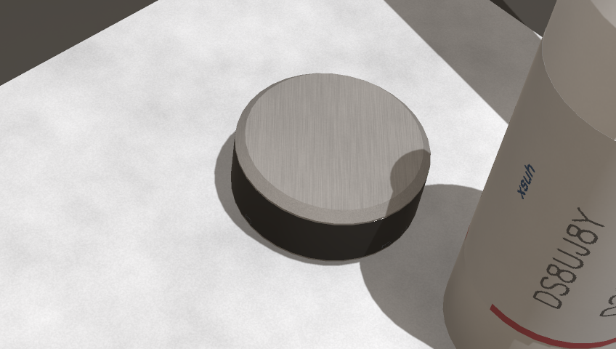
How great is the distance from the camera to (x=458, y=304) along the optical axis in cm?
44.4

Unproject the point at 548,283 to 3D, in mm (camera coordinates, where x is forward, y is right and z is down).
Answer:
(389, 85, 38)

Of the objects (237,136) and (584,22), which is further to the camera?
(237,136)

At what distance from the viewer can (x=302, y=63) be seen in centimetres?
54.9

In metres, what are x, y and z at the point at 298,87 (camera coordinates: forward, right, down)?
(0.489, -0.004, -0.038)

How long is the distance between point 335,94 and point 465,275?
10.6 cm

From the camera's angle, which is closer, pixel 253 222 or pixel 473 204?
pixel 253 222

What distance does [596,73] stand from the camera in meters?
0.323

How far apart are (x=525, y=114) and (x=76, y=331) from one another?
0.648ft

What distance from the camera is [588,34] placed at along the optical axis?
0.320m

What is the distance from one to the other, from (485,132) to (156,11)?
176 millimetres

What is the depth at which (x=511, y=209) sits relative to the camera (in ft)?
1.265

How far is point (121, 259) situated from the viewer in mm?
463

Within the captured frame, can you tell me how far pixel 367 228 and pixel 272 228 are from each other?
40 mm

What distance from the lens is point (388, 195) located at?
45.7 cm

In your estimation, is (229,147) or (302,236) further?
(229,147)

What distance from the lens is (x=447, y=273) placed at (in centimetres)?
47.9

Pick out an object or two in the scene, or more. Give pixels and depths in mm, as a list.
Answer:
- can [329,166]: 463 mm
